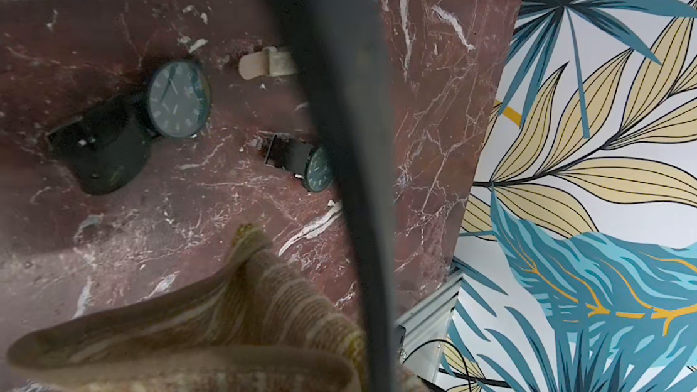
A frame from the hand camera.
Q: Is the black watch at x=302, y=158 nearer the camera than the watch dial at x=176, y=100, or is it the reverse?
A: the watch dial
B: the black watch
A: A: the watch dial
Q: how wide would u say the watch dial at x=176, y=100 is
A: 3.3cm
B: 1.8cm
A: A: 3.3cm
